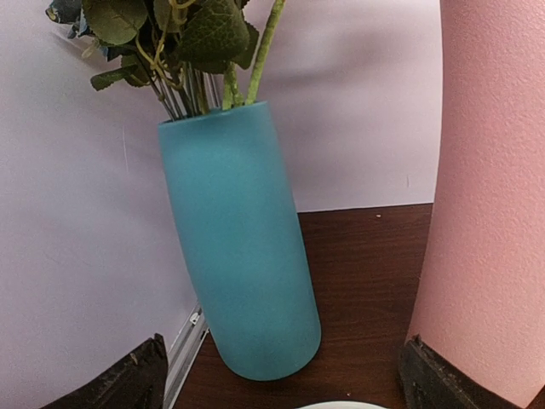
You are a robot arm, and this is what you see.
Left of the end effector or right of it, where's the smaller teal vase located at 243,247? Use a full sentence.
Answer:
Horizontally, the smaller teal vase located at 243,247 is offset from the gripper to the left.
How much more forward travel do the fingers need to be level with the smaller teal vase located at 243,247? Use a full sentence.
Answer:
Counting only the direction the gripper points, the smaller teal vase located at 243,247 is ahead of the jaw tips by 7.8 centimeters.
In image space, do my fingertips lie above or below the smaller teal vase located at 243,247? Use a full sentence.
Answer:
In the image, the fingertips are below the smaller teal vase located at 243,247.
